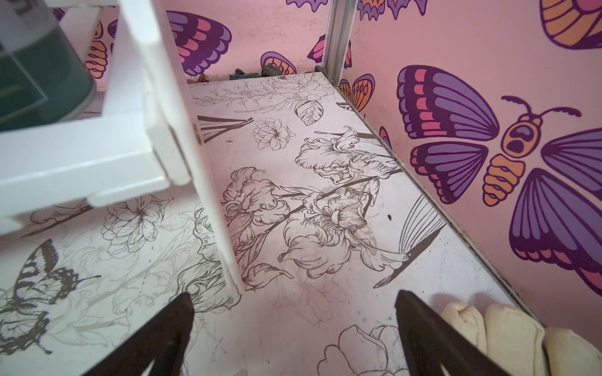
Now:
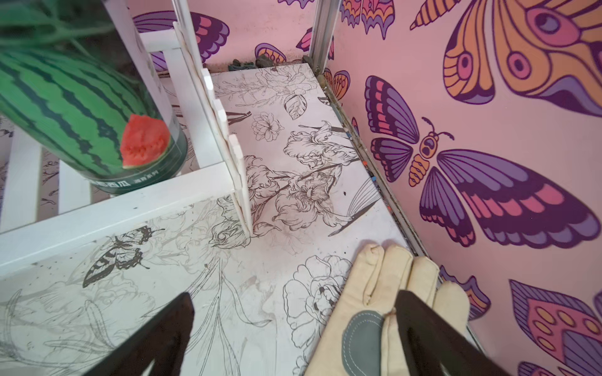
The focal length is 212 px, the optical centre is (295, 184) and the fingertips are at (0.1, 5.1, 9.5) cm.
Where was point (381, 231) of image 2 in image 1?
[461, 278]
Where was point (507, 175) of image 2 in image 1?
out of view
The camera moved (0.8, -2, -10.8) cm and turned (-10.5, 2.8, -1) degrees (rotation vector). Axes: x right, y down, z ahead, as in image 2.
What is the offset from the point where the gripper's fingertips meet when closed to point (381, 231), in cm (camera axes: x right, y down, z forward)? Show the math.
In image 1: (461, 278)
Lens distortion: small
With the camera's turn undone = (461, 278) rotated by (10.5, -2.8, 1) degrees = (435, 235)
Parallax in x = 435 − 381 = 54 px
Pixels from centre = 435 − 295 = 140 px
Depth = (focal length × move right − pixels from centre × move ahead) ÷ parallax = (212 × 0.8 − 140 × (-10.8)) ÷ 54 = (169.6 − (-1512)) ÷ 54 = 1681.6 ÷ 54 = 31.1 cm
Right of the camera ≈ 12.5 cm
Down from the camera ≈ 6.4 cm
From the fingertips = (right, down, depth) − fingertips = (12.5, 6.4, 31.1) − (0.1, 5.1, 9.5) = (12.4, 1.3, 21.6) cm
Would closing now pinch that exact spot? no
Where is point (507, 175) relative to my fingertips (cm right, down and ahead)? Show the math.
In image 1: out of view, so can't triangulate
Depth ≈ 22.3 cm
Right of the camera = (x − centre x) × depth ÷ focal length = (507 − 295) × 22.3 ÷ 212 = 22.3 cm
Down from the camera = (y − centre y) × depth ÷ focal length = (175 − 184) × 22.3 ÷ 212 = -0.9 cm
From the fingertips = (right, down, depth) − fingertips = (22.3, -0.9, 22.3) − (0.1, 5.1, 9.5) = (22.2, -6.0, 12.8) cm
Would closing now pinch that exact spot? no
